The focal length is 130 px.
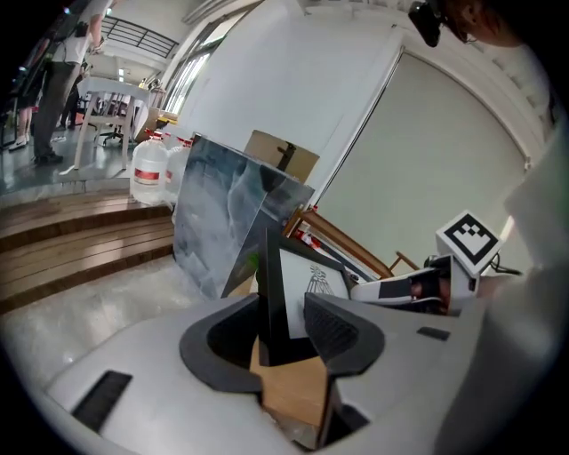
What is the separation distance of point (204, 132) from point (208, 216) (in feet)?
4.484

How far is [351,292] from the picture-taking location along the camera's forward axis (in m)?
0.157

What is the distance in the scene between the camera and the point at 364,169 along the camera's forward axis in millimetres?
827

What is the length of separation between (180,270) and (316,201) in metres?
1.060

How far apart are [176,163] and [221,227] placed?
855 millimetres

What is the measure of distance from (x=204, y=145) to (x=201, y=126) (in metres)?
1.298

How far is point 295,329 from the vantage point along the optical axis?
0.100 meters

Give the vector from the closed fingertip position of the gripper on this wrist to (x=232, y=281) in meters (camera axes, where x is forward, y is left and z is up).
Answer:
(0.463, 0.250, -0.197)

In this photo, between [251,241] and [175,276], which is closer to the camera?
[251,241]

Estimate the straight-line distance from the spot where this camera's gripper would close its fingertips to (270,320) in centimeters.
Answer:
3.3

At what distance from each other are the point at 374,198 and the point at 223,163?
94.3 centimetres

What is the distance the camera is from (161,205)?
0.846m

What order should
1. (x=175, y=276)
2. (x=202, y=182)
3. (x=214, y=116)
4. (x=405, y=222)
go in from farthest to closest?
(x=214, y=116) > (x=405, y=222) > (x=175, y=276) > (x=202, y=182)

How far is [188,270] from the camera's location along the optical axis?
2.289 ft

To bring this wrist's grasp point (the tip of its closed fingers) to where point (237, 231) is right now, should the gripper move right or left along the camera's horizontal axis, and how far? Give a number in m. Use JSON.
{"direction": "left", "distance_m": 0.172}

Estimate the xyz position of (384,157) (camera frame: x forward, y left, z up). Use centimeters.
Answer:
(75.9, -70.4, 49.3)

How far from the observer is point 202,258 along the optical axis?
59.1cm

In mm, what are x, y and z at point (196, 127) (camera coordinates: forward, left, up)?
(1250, 1084, 1231)

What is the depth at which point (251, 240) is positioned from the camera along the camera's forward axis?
485 millimetres

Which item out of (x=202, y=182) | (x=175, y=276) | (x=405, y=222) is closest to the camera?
(x=202, y=182)

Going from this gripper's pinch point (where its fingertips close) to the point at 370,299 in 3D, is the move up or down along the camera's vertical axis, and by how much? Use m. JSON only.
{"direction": "down", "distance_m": 0.033}

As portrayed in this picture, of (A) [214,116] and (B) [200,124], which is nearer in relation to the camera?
(A) [214,116]

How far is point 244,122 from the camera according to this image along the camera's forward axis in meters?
0.979

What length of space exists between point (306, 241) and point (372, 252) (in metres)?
0.520

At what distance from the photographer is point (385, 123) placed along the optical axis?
0.703 meters

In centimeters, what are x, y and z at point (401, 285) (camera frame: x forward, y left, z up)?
(10.9, -12.3, -6.2)

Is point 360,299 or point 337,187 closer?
point 360,299
